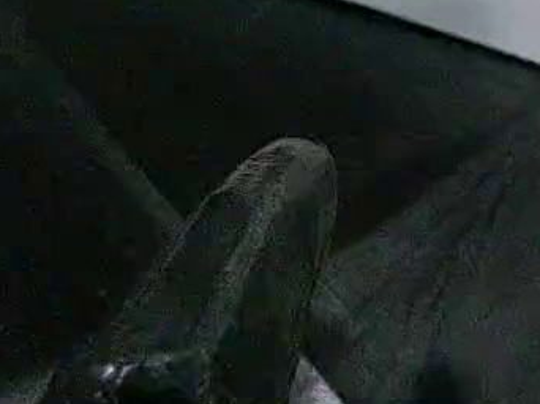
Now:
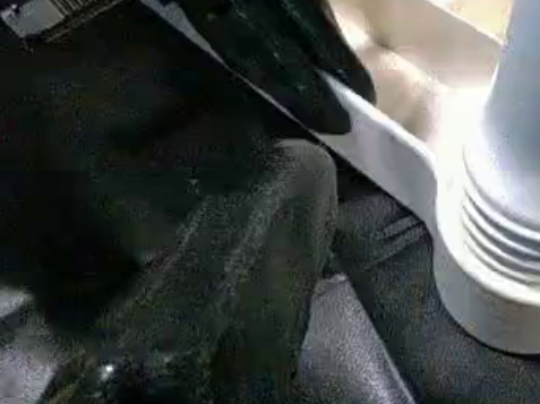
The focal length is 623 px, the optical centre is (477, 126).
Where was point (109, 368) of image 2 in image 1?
on the gripper
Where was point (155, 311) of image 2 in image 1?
on the gripper
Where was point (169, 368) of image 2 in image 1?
on the gripper
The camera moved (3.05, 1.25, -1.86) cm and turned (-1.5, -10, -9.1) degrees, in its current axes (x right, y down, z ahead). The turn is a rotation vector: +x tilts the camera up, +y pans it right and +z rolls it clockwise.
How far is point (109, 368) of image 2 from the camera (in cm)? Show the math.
Match in image 1: it moves with the camera, so can't triangulate
Estimated depth ≈ 5.6 cm
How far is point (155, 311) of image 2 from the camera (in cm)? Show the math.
Match in image 1: it moves with the camera, so can't triangulate
Estimated depth ≈ 6.2 cm
